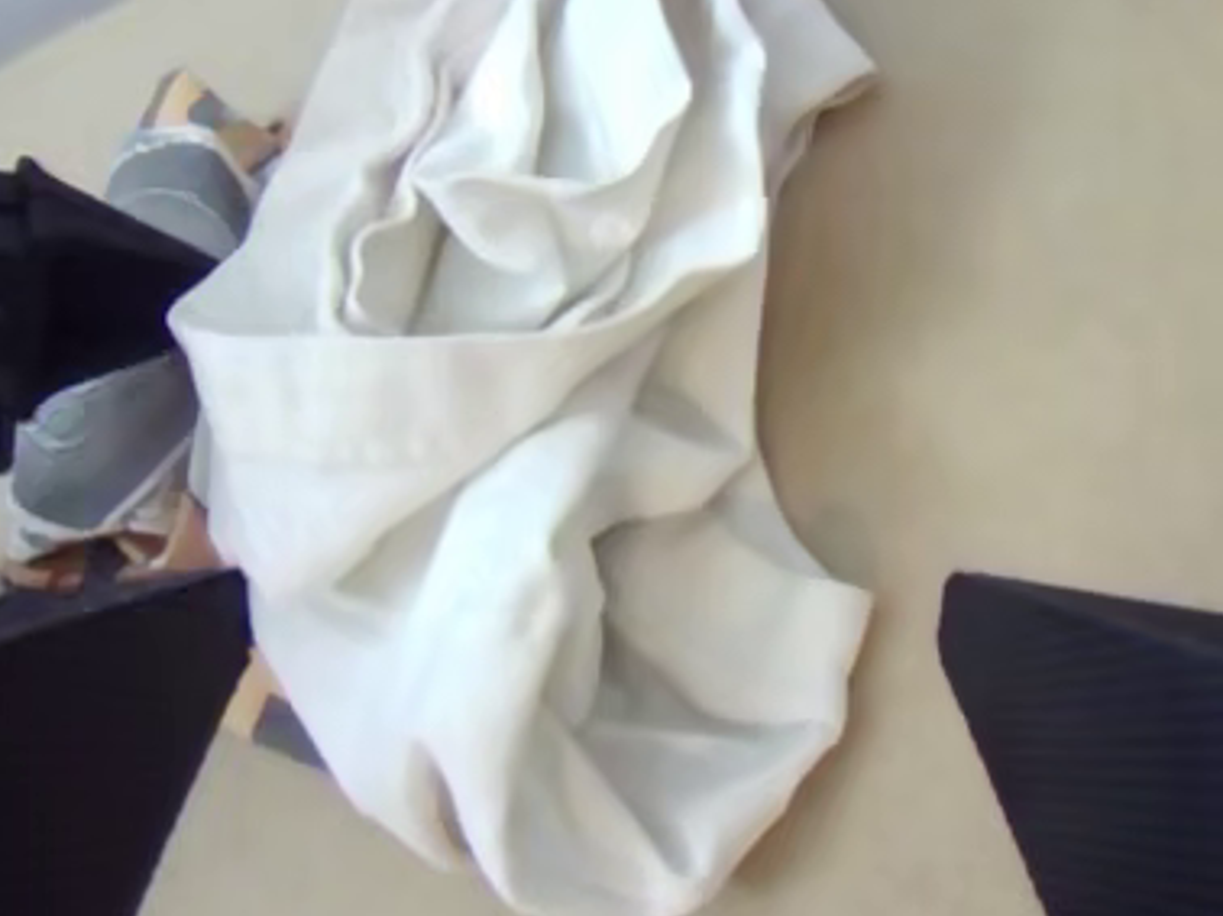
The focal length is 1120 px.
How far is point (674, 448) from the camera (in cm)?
24.7
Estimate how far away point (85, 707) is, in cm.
7.4
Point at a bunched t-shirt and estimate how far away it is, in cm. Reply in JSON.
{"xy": [506, 383], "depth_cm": 22.5}
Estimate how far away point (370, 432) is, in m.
0.225
